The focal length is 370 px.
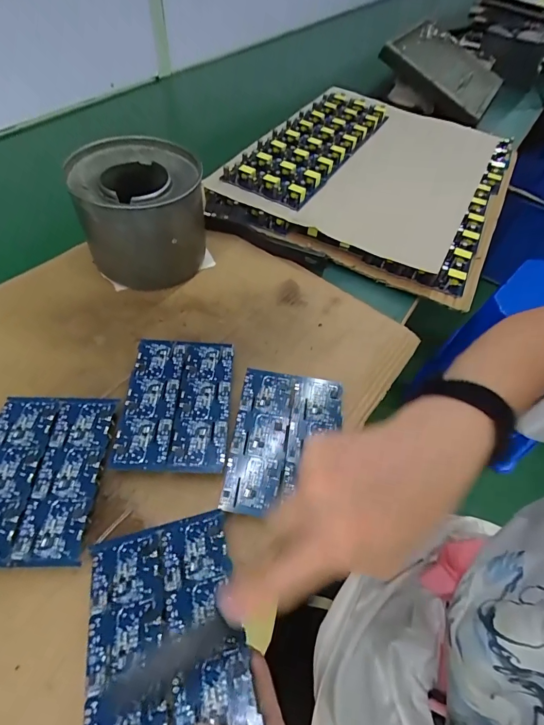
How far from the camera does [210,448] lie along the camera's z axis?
12.66 inches

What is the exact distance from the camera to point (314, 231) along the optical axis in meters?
0.516

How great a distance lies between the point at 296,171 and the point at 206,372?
1.231ft

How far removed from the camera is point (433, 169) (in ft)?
2.729

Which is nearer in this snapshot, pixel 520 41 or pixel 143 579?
pixel 143 579

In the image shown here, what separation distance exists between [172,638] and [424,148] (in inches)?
36.62

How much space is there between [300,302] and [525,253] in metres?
1.279

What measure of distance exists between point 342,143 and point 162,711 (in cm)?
73.5

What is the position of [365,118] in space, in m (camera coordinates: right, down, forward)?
(0.179, -0.466, 0.714)

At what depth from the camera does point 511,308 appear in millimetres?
1093

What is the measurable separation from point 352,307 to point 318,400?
15.5cm

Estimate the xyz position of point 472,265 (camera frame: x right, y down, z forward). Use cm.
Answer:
(28.0, -13.5, 52.1)

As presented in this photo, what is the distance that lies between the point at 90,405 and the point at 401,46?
95.7 cm

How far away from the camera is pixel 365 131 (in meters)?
0.682

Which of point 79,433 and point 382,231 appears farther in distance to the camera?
point 382,231

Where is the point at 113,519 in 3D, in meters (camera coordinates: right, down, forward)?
(-0.127, 0.127, 0.301)

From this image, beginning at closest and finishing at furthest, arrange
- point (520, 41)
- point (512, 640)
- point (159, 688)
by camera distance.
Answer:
point (159, 688) → point (512, 640) → point (520, 41)

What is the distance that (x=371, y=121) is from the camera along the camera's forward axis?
71.4 centimetres

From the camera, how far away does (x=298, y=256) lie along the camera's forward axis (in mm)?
490

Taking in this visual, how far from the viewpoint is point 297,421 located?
0.342 m

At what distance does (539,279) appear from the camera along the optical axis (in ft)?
3.601

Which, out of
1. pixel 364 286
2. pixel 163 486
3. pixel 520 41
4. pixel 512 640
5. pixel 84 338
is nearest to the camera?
pixel 512 640

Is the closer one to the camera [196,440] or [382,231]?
[196,440]
